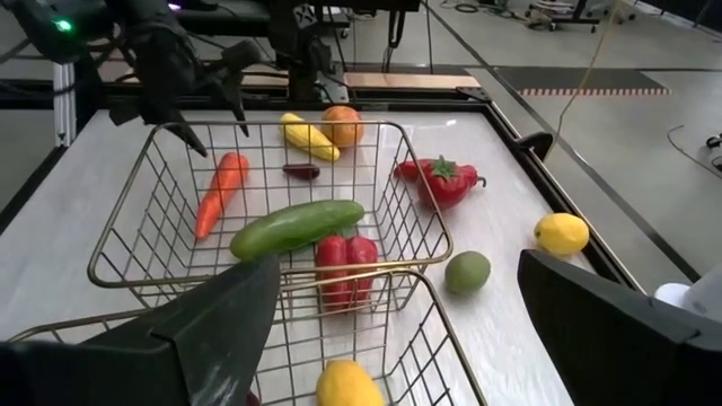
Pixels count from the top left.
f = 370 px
The offset in depth of the surface at (693, 161) relative to the surface at (342, 320) is 2.02m.
Seen from the camera, the surface at (179, 384) lies at a depth of 0.06m.
The extra depth of the surface at (600, 97) over the surface at (302, 131) is 2.46m.
A string stretched from the surface at (342, 320) to the surface at (302, 131) would measure 0.32m.
When the surface at (41, 211) and the surface at (621, 245) are compared by camera distance, the farther is the surface at (621, 245).
